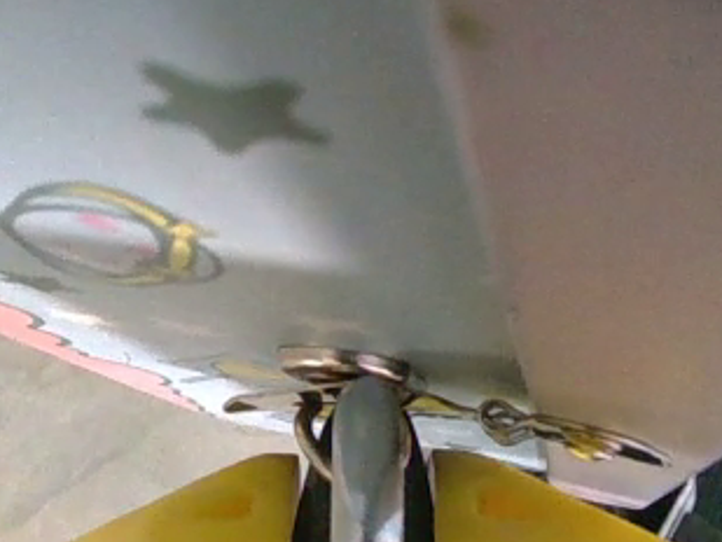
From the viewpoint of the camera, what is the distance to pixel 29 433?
18.1 centimetres

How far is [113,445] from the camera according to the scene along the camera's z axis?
0.214 meters

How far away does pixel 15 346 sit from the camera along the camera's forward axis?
166mm

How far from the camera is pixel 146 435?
227mm

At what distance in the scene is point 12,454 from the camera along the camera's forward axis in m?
0.179
